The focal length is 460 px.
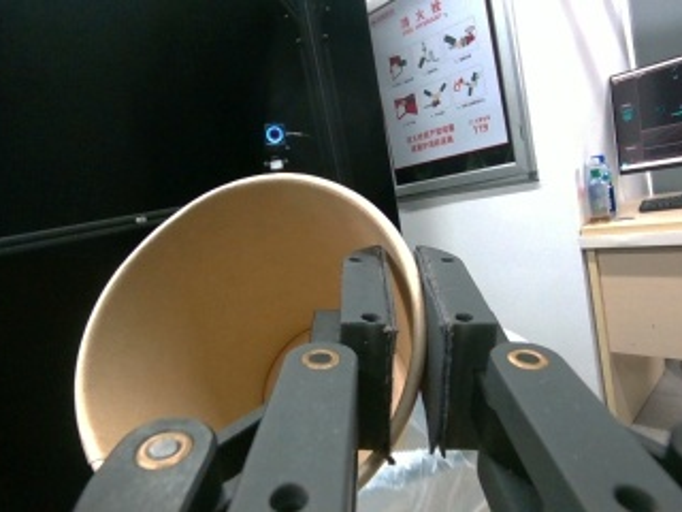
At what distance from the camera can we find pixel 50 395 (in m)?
1.194

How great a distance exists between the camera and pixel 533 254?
5.043 feet

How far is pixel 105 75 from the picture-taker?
127.6cm

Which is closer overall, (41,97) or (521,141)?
(41,97)

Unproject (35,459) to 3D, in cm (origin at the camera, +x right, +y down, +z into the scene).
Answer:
(-75.9, 50.6, 117.3)

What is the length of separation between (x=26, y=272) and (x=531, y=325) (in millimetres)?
1527

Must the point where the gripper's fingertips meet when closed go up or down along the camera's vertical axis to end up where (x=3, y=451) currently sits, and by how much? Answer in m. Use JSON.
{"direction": "down", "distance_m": 0.459}

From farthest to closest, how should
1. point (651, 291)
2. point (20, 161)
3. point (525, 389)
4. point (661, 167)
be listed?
point (661, 167) → point (651, 291) → point (20, 161) → point (525, 389)

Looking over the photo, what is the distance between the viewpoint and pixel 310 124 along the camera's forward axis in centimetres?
170.6

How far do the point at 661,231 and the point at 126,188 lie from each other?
4.900ft

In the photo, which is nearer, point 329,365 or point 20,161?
point 329,365

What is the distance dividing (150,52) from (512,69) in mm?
1082

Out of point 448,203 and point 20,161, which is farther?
point 448,203

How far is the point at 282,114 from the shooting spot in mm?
1635

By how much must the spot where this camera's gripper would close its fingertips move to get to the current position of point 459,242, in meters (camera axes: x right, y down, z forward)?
(0.435, -0.059, 1.628)

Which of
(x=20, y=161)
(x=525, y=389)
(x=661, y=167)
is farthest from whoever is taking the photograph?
(x=661, y=167)

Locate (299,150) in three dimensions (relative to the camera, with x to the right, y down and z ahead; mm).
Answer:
(-147, -376, 1659)

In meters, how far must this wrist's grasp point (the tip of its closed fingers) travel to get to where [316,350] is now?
0.041

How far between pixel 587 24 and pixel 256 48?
1107 millimetres

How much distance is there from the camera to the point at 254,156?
5.158 feet

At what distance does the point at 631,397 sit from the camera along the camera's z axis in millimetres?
1596

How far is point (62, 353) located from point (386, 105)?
53.35 inches

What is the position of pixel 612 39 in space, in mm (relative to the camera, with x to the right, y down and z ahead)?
(998, -796, 1651)

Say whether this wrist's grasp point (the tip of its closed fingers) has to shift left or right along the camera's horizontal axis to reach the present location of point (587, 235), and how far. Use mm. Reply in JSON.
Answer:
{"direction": "right", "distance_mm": 747}

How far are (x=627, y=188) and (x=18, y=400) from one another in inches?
81.06

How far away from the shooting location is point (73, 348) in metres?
1.228

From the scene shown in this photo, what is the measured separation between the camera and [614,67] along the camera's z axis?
1653 mm
